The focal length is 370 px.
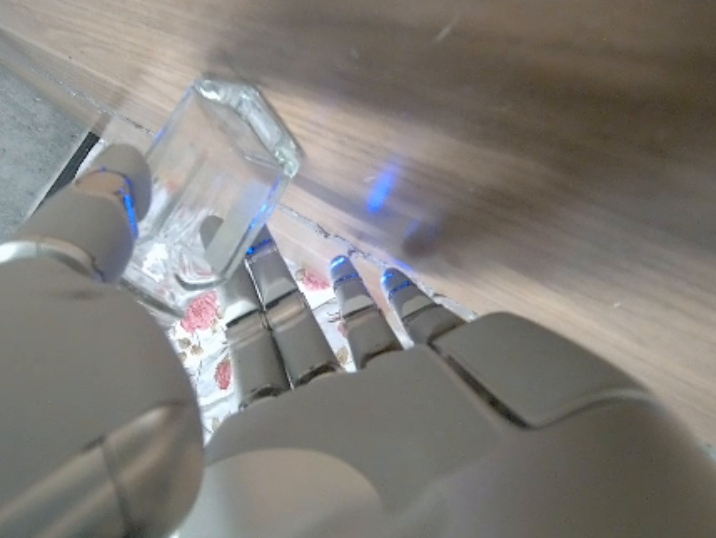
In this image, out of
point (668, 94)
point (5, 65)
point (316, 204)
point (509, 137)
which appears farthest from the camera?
point (5, 65)

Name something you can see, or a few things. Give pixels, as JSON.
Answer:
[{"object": "salt shaker", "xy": [209, 187]}]

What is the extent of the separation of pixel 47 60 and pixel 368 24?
1.356ft

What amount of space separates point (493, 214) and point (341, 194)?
76 millimetres

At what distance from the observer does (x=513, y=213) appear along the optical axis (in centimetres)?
10.5

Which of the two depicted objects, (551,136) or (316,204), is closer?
(551,136)

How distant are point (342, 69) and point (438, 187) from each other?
4.2cm

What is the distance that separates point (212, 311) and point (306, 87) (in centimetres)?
51.4

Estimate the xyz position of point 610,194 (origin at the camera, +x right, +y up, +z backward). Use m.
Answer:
(0.048, 0.013, -0.080)

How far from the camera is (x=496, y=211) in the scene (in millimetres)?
109

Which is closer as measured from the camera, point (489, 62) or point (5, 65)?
point (489, 62)

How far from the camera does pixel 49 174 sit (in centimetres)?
79.6

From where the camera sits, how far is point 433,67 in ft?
0.251

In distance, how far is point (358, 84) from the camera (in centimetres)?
9.4

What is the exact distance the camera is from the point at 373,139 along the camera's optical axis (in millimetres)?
113

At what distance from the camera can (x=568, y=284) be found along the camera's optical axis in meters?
0.122

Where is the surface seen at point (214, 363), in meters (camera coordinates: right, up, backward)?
(-0.218, -0.130, -0.535)

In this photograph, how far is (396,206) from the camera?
0.147 meters
